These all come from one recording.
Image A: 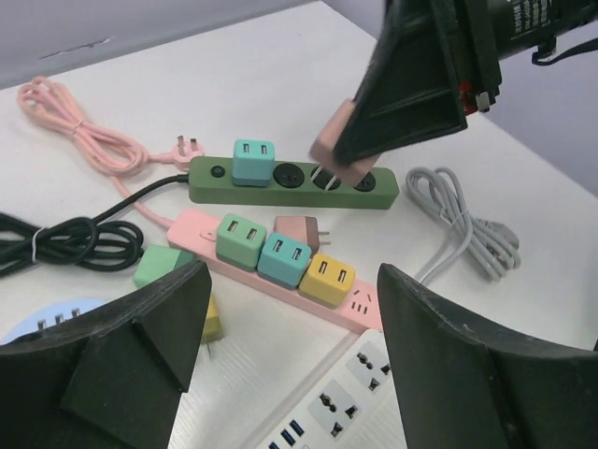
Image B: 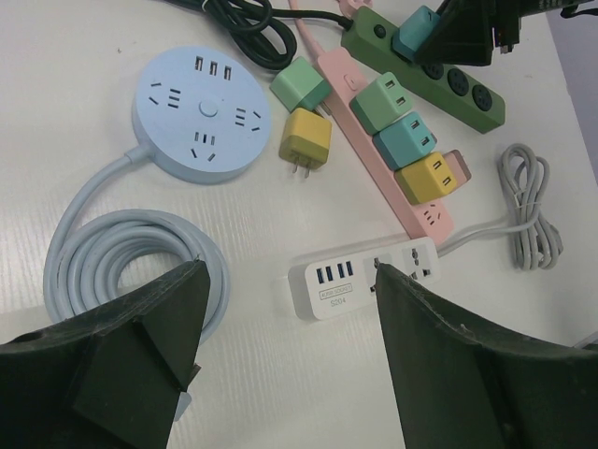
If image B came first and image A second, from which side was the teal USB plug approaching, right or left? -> right
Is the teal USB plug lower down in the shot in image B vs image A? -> no
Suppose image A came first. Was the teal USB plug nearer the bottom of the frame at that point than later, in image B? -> yes
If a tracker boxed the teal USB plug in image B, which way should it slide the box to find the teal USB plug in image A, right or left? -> left
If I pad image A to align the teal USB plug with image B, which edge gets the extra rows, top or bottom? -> bottom
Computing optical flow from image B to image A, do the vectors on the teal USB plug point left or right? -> left
